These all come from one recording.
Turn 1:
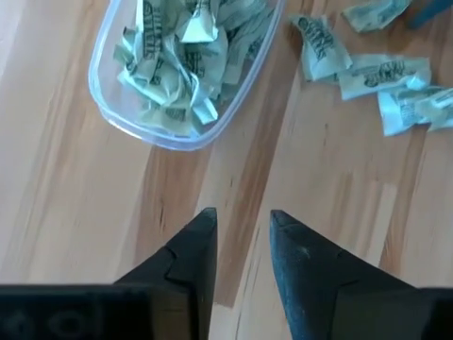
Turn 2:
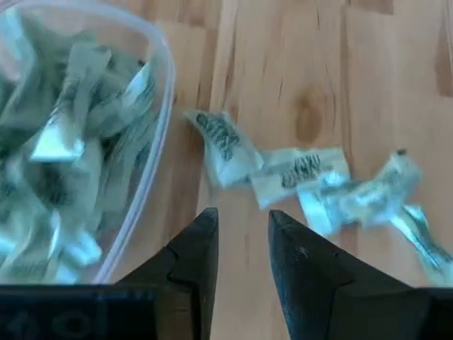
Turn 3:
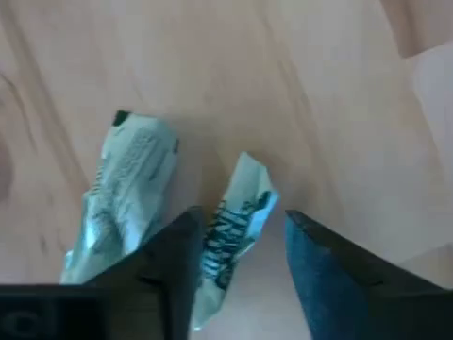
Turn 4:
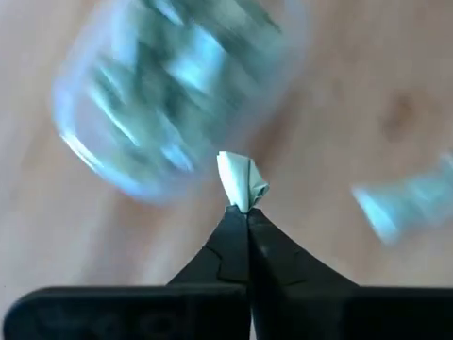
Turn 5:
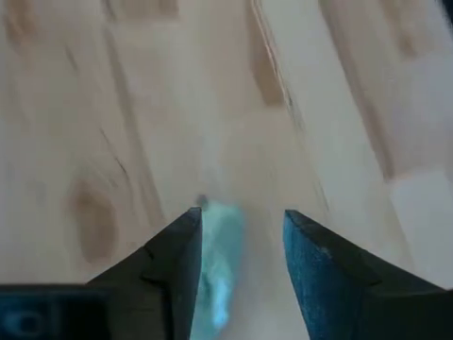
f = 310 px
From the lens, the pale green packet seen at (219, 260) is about 13.2 cm away.
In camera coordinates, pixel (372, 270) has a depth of 6.5 cm.
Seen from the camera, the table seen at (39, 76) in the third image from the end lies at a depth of 10.2 cm.
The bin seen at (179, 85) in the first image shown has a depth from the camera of 19.6 cm.
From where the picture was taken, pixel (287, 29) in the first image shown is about 22.7 cm away.
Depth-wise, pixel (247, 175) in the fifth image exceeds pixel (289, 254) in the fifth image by 6.0 cm.
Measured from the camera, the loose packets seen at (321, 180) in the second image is 17.7 cm away.
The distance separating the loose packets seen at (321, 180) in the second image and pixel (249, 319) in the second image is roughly 8.7 cm.
